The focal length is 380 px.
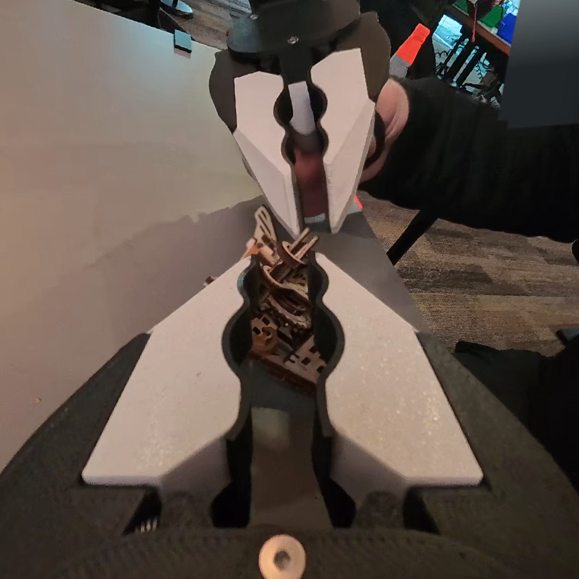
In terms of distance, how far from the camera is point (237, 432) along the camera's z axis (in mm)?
70

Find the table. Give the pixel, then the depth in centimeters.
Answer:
(4, 188), 21.0 centimeters

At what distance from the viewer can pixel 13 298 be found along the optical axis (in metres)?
0.173

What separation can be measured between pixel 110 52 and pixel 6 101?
0.457ft

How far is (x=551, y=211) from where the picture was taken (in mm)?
328

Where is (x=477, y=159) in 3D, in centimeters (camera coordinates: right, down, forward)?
(14.5, -10.0, 30.0)

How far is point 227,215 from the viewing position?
0.899ft

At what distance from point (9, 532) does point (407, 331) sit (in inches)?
3.36

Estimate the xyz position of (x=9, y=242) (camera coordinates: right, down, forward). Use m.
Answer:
(-0.141, -0.023, 0.189)

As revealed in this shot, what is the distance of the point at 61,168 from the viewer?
0.775 ft

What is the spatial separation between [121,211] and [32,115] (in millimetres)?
101

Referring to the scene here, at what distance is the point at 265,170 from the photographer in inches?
6.35

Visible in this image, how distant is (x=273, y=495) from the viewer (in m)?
0.163

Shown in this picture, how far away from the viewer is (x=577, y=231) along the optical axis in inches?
13.68
